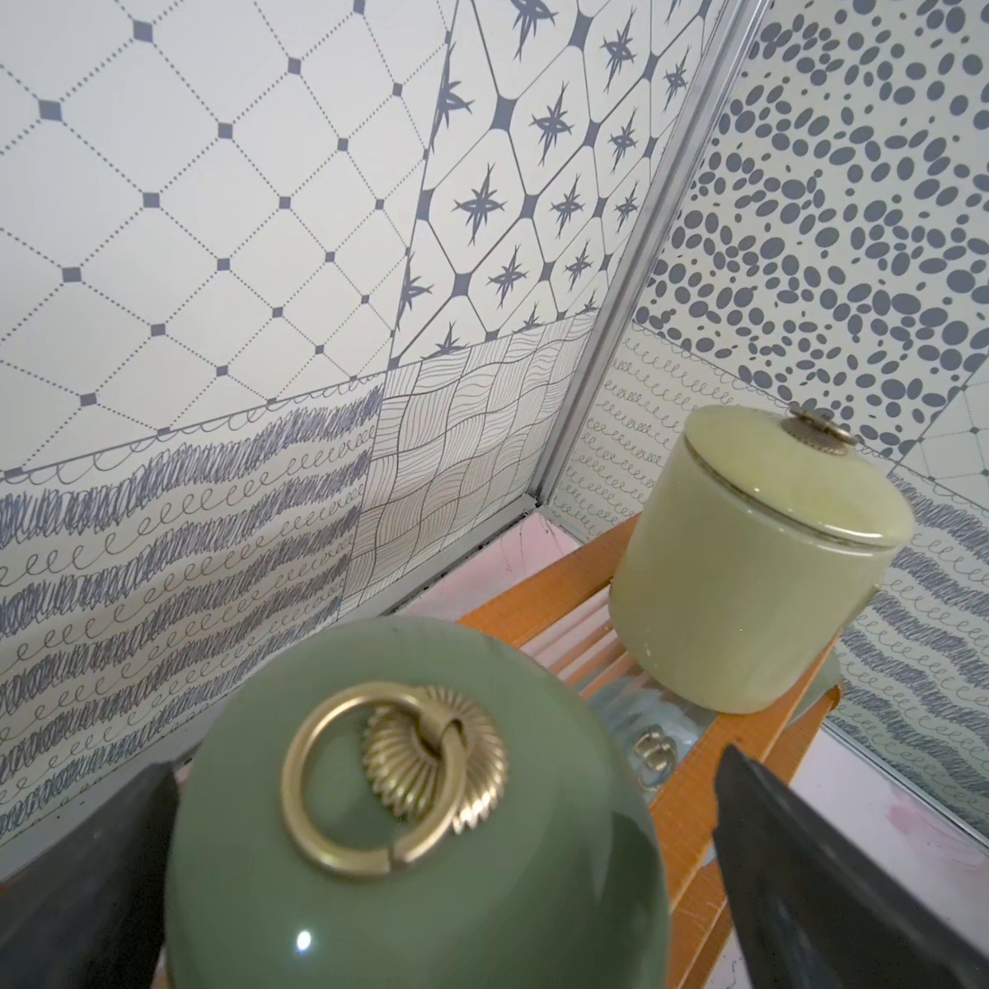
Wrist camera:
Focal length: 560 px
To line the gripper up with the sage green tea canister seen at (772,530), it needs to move 10.0 cm right.
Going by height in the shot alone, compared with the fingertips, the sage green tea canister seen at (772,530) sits higher.
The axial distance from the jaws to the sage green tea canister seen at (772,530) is 8.5 cm.
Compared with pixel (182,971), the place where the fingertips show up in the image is higher.
